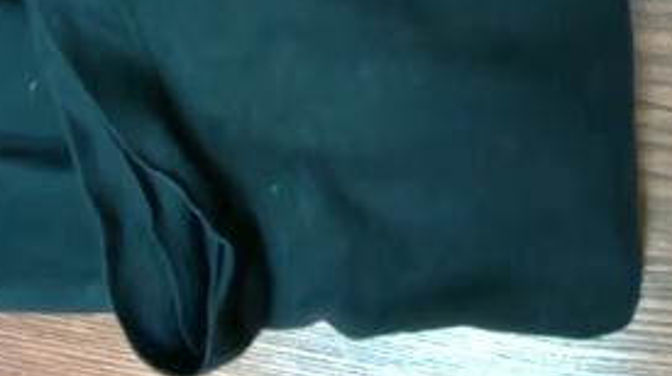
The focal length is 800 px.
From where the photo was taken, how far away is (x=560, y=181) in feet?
0.782

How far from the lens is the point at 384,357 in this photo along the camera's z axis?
0.950 ft

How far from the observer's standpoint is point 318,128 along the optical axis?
25.3cm

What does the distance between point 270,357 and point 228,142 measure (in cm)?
8.7

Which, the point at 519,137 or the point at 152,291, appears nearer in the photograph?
the point at 519,137

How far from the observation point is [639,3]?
0.215 metres

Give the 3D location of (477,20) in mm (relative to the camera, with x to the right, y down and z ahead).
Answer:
(41, -49, 226)

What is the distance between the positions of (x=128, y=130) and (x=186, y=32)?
0.038 metres

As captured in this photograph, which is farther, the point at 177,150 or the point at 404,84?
the point at 177,150

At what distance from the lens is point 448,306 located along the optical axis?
10.53 inches

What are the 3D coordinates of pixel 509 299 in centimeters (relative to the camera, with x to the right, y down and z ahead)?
(5.8, 3.7, 26.1)

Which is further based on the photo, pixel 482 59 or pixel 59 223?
pixel 59 223

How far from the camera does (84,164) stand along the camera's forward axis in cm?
27.8

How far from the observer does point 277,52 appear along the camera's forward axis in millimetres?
246

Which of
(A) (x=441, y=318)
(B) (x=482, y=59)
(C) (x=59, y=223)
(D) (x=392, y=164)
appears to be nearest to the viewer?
(B) (x=482, y=59)

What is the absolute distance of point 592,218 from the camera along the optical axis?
24.1 cm

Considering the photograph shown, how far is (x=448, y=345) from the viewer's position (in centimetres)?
28.0

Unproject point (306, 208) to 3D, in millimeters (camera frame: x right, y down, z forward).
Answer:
(-8, 6, 264)

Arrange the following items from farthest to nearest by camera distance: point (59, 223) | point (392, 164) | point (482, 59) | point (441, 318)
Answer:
point (59, 223)
point (441, 318)
point (392, 164)
point (482, 59)

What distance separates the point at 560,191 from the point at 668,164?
0.034 m

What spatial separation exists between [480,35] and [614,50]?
0.040 metres

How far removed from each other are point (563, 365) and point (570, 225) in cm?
5.6

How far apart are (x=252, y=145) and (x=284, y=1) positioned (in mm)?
49
